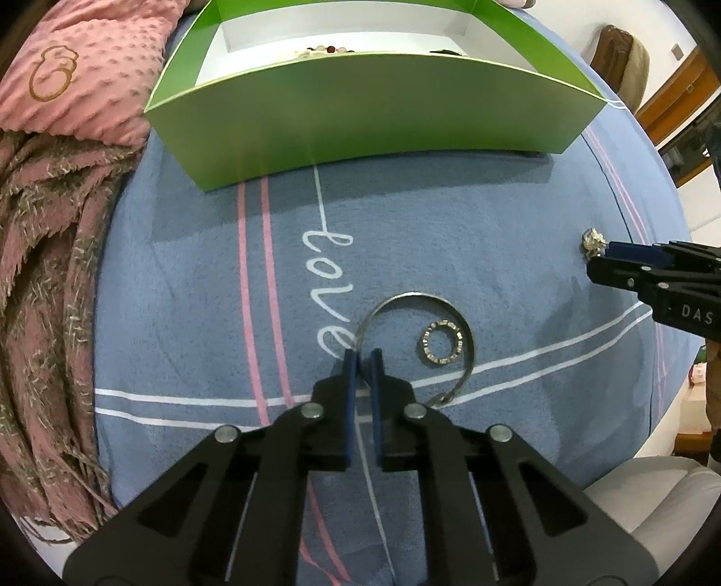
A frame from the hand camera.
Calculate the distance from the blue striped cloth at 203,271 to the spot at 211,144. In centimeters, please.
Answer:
6.6
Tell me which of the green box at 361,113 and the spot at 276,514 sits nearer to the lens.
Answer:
spot at 276,514
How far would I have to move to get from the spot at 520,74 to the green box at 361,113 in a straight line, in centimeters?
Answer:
8.7
